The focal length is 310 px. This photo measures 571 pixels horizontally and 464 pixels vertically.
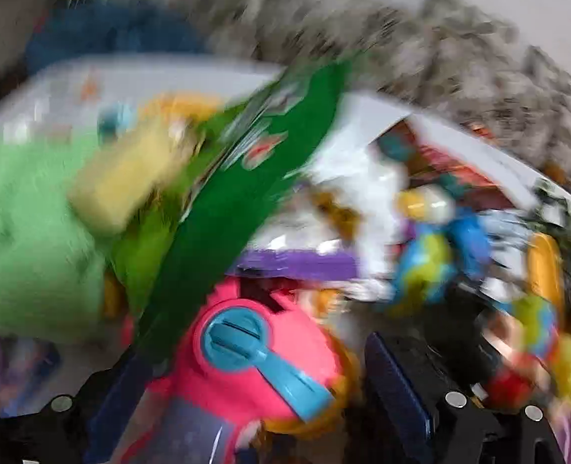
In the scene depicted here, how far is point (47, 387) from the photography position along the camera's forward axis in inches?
4.25

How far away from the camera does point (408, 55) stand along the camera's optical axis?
1194 millimetres

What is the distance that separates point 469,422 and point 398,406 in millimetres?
23

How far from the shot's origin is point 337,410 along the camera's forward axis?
9.3cm

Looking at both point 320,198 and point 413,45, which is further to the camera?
point 413,45

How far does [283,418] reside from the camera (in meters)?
0.089

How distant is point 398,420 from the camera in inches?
2.83

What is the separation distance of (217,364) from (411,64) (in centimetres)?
153.9

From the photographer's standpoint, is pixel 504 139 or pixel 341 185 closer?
pixel 341 185

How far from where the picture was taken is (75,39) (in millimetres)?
857

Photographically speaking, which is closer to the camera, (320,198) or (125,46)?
(320,198)

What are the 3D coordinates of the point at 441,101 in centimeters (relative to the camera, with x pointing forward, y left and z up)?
(129.3, -78.0, 65.6)

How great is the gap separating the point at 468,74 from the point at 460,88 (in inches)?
3.66

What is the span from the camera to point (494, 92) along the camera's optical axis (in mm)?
1171

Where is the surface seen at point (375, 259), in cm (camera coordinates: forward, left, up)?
(13.1, -4.0, -1.2)

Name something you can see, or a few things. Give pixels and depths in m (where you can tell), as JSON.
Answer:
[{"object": "green snack bag", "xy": [252, 193]}, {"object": "pink toy hair dryer", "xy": [237, 382], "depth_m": 0.088}]

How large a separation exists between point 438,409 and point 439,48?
1578 mm

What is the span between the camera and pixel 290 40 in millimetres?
1238
